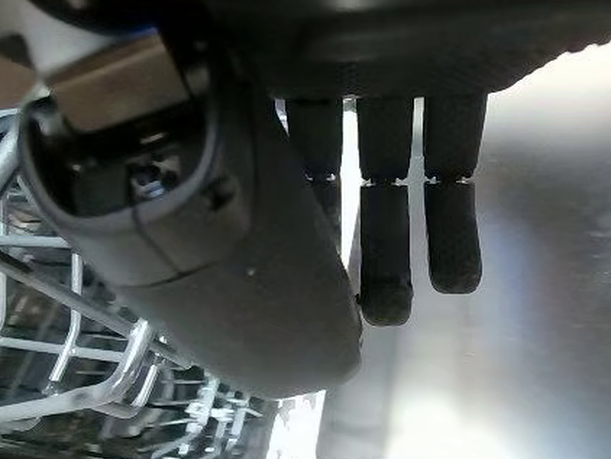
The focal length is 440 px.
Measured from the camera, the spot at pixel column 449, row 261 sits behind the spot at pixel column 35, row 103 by 7.4 cm.
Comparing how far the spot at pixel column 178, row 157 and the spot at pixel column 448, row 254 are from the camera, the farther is the spot at pixel column 448, row 254.
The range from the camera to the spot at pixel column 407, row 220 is 13.7 cm.
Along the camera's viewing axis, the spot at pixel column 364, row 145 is 13.4 cm out.
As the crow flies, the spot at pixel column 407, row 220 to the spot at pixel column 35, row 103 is 10.4 cm.
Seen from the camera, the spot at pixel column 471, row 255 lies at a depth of 12.8 cm.
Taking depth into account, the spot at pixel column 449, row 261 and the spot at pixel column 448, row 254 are 0.2 cm apart.
